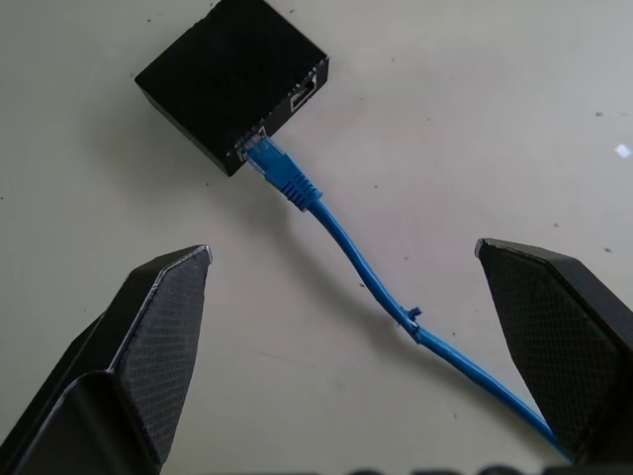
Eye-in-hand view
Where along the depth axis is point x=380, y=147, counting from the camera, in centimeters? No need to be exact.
Around 17 centimeters.
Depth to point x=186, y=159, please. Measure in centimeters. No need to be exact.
16 centimeters or so.
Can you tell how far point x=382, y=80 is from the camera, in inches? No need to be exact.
7 inches, roughly.
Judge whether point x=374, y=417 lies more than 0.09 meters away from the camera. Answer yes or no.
Yes.
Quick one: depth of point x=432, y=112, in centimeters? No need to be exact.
Estimated at 17 centimeters.
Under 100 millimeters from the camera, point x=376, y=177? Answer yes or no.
No.
